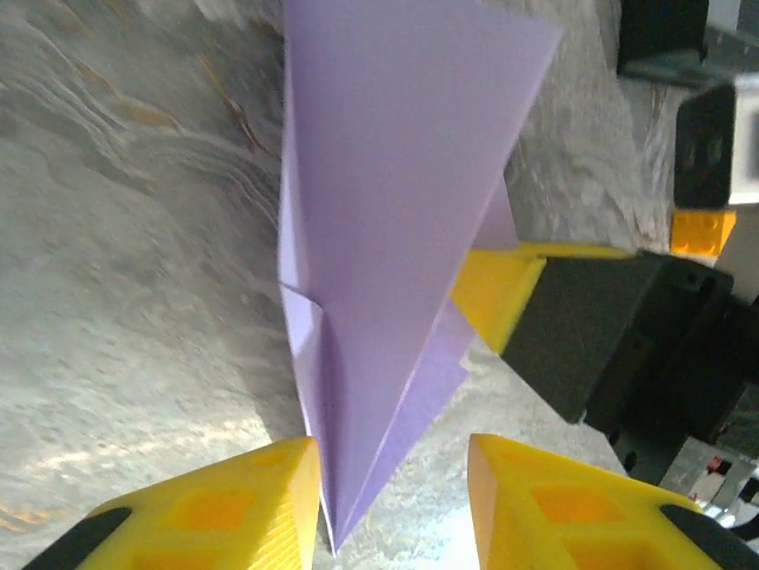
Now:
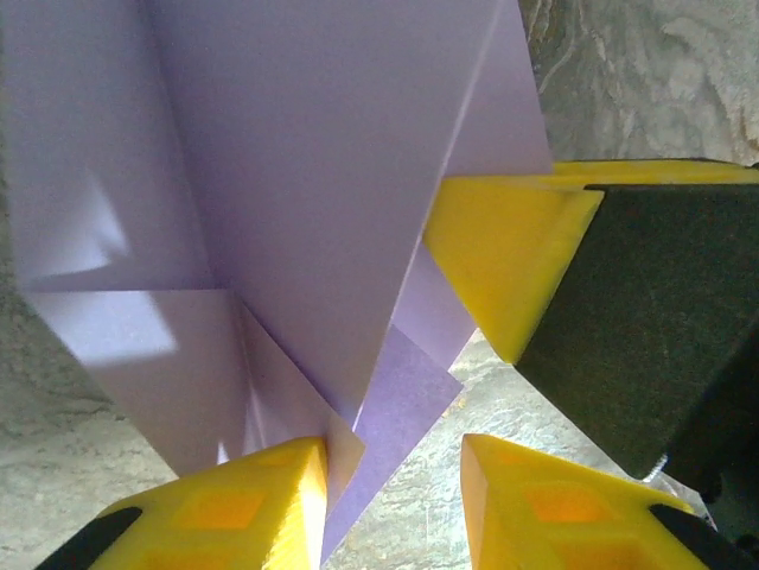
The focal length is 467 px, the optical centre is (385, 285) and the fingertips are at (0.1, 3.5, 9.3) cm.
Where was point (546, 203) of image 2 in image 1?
[517, 264]
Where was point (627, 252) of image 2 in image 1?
[560, 292]
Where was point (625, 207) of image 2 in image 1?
[557, 268]
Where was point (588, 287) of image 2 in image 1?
[540, 310]
